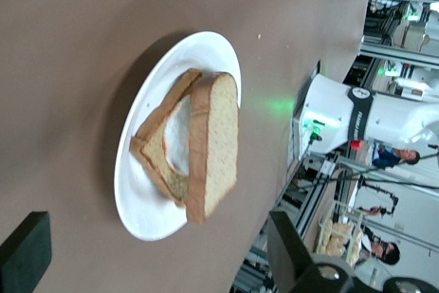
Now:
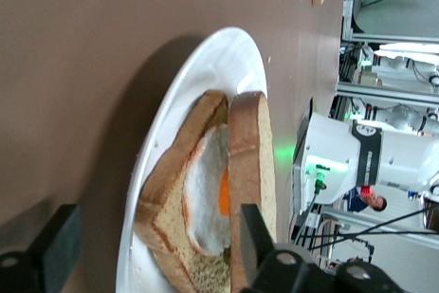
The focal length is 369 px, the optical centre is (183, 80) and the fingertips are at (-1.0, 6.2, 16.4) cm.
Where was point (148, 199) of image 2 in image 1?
[139, 137]
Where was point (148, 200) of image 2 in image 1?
[139, 138]
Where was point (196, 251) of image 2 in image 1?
[173, 171]
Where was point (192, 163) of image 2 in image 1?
[170, 117]
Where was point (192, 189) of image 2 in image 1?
[169, 133]
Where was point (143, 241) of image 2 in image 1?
[137, 160]
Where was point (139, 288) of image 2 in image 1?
[136, 189]
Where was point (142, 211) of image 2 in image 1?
[135, 144]
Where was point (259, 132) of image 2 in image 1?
[211, 101]
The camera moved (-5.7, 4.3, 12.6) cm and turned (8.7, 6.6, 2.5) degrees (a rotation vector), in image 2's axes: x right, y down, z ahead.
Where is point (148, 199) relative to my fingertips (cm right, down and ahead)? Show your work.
Match in image 1: (139, 137)
Lens distortion: small
Without the rotation = (139, 137) rotated by (-8.7, -6.6, -2.5) degrees = (97, 201)
Shift in x = 97 - 148 = -51 px
Pixels from centre = 97 - 183 = -86 px
Depth = (focal length · move right - pixels from centre · move ahead) / shift = (369 · (-5.7) - (-86) · 12.6) / (-51) = (-2103.3 - (-1083.6)) / (-51) = -1019.7 / (-51) = 20.0 cm
Right of the camera = (x - centre x) · depth / focal length = (148 - 183) · 20.0 / 369 = -1.9 cm
Down from the camera = (y - centre y) · depth / focal length = (199 - 80) · 20.0 / 369 = 6.4 cm
From the fingertips = (right, down, depth) - fingertips = (-1.9, 6.4, 20.0) - (-1.0, 6.2, 16.4) = (-0.9, 0.2, 3.6) cm
Between the fingers? no
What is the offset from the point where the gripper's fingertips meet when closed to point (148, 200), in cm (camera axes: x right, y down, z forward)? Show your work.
Match in image 1: (139, 138)
Lens distortion: small
Without the rotation = (139, 138) rotated by (-8.7, -6.6, -2.5) degrees = (97, 202)
Shift in x = 97 - 148 = -51 px
Pixels from centre = 97 - 183 = -86 px
Depth = (focal length · move right - pixels from centre · move ahead) / shift = (369 · (-5.7) - (-86) · 12.6) / (-51) = (-2103.3 - (-1083.6)) / (-51) = -1019.7 / (-51) = 20.0 cm
Right of the camera = (x - centre x) · depth / focal length = (148 - 183) · 20.0 / 369 = -1.9 cm
Down from the camera = (y - centre y) · depth / focal length = (200 - 80) · 20.0 / 369 = 6.5 cm
From the fingertips = (right, down, depth) - fingertips = (-1.9, 6.5, 20.0) - (-1.0, 6.2, 16.4) = (-0.9, 0.3, 3.6) cm
Between the fingers? no
